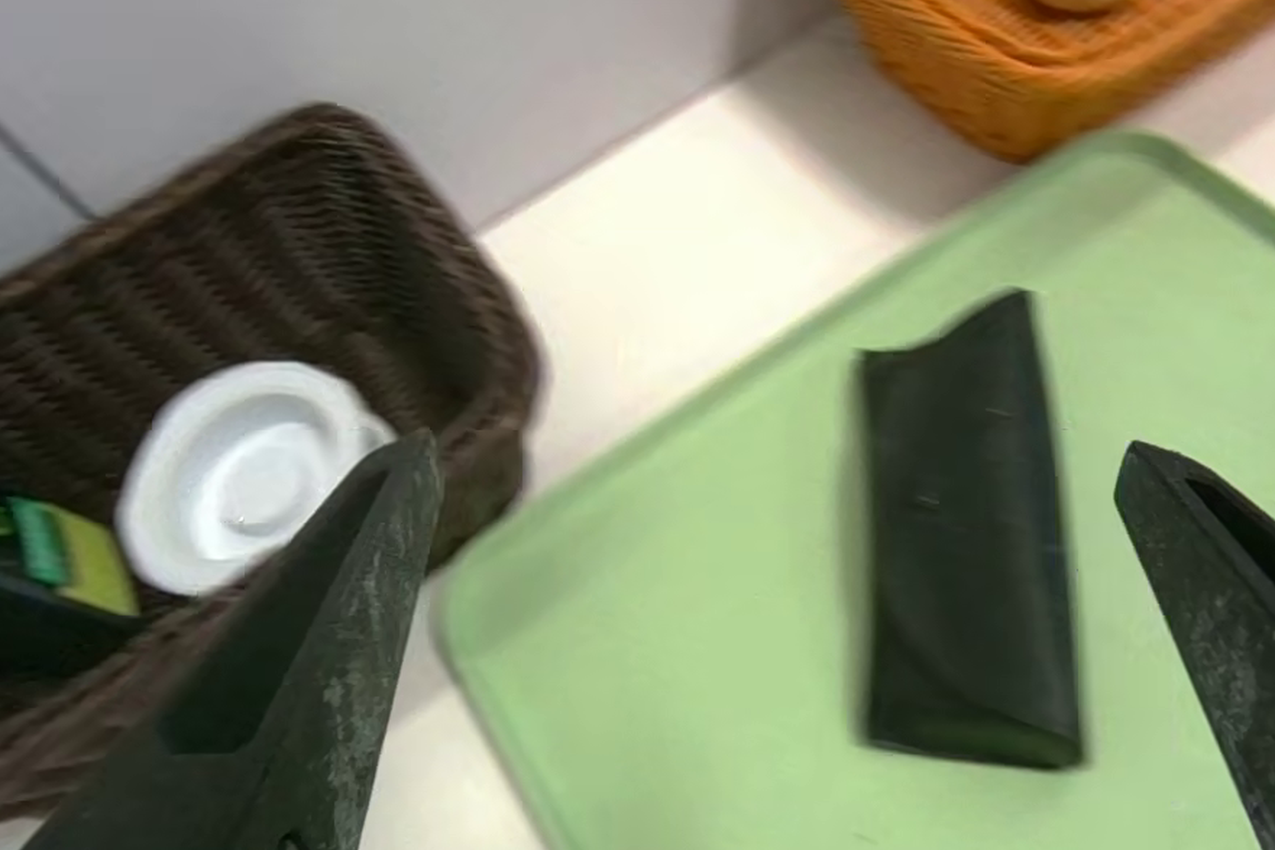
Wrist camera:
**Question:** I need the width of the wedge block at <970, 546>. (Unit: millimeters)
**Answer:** Around 69 mm, I'd say.

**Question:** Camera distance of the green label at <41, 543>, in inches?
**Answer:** I'd say 14 in.

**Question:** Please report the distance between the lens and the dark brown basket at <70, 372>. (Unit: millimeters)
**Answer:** It's roughly 389 mm from the lens.

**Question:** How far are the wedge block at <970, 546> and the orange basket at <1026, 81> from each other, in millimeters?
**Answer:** Straight line: 181 mm.

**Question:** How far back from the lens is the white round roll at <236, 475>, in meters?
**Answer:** The camera is 0.38 m from the white round roll at <236, 475>.

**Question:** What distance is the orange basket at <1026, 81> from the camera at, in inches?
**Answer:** Looks like 14 in.

